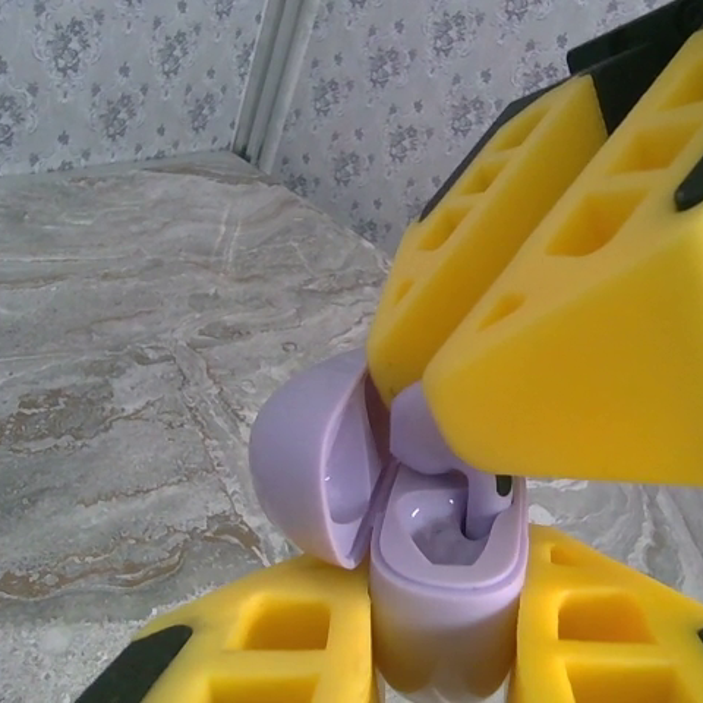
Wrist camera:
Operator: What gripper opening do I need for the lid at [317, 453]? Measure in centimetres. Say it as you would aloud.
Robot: Two centimetres.
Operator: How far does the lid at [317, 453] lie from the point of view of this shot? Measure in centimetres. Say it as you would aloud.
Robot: Seven centimetres.
